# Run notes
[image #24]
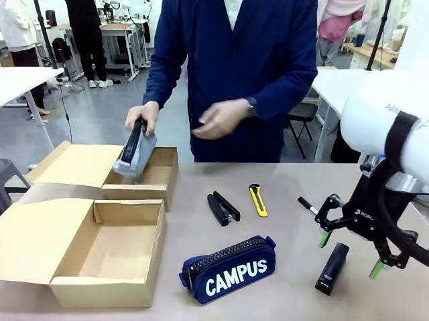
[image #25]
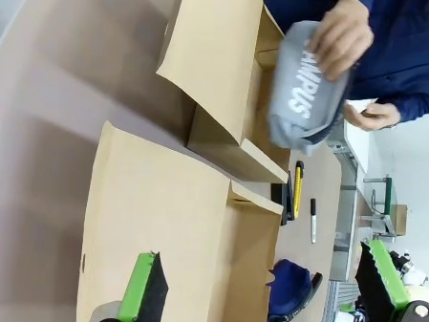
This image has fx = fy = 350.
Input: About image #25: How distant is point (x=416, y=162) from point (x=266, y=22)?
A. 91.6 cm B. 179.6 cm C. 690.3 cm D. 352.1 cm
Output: D
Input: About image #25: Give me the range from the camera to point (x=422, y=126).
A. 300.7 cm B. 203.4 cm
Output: A
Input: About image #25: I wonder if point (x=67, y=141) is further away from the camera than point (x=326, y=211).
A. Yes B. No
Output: B
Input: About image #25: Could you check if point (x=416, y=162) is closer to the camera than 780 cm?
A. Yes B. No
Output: A
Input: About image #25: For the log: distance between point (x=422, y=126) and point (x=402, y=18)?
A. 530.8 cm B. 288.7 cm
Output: B
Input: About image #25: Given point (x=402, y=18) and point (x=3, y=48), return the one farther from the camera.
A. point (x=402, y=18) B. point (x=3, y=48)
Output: A
